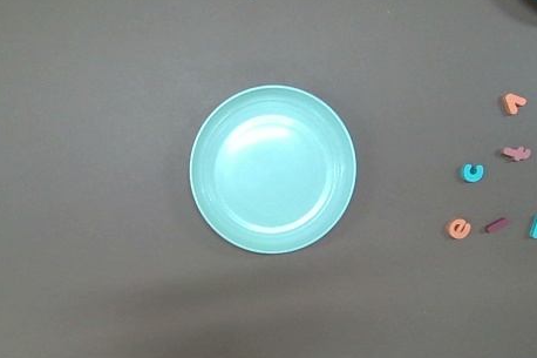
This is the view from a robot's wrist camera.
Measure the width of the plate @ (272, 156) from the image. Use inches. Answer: 7.7 in
